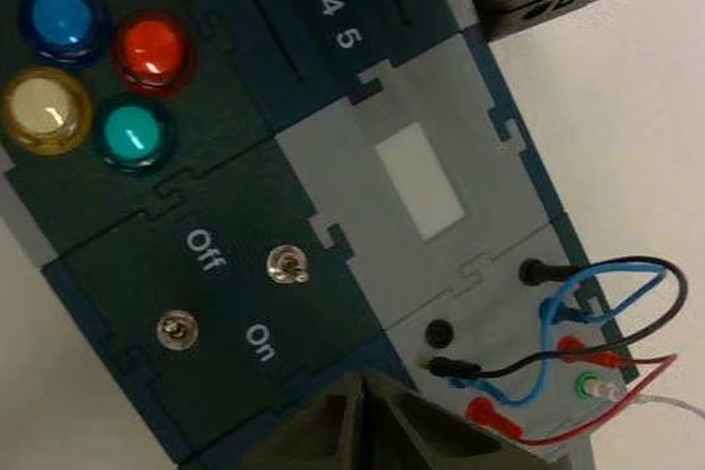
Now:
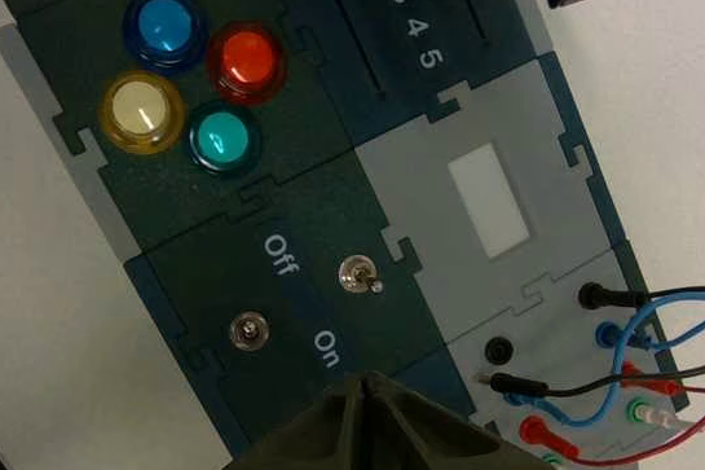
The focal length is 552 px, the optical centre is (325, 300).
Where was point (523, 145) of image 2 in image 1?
[451, 123]
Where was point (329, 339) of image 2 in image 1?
[262, 333]
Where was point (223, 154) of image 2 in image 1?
[135, 150]
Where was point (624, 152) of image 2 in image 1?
[569, 124]
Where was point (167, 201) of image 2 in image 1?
[81, 201]
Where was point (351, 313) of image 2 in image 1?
[281, 305]
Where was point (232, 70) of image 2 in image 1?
[139, 61]
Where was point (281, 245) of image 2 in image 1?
[204, 239]
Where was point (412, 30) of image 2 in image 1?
[326, 9]
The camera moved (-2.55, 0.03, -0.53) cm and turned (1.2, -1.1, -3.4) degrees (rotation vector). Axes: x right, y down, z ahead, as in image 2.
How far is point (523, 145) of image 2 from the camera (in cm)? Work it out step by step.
In image 1: (451, 123)
Lens distortion: small
Corrected for the turn = (451, 123) rotated by (-1.2, 1.1, 3.4) degrees = (471, 143)
Shift in x = 471 - 523 = -52 px
Pixels from centre = 471 - 325 = 146 px
Depth = (focal length * move right - pixels from centre * move ahead) / shift = (552 * (-2.55) - 146 * (-0.53)) / (-52) = (-1407.6 - (-77.38)) / (-52) = -1330.22 / (-52) = 25.6 cm
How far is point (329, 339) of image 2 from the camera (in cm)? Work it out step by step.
In image 1: (262, 333)
Lens distortion: small
Corrected for the turn = (262, 333) rotated by (-1.2, 1.1, 3.4) degrees = (270, 341)
Shift in x = 270 - 329 = -59 px
Pixels from centre = 270 - 325 = -55 px
Depth = (focal length * move right - pixels from centre * move ahead) / shift = (552 * (-2.55) - (-55) * (-0.53)) / (-59) = (-1407.6 - 29.15) / (-59) = -1436.75 / (-59) = 24.4 cm
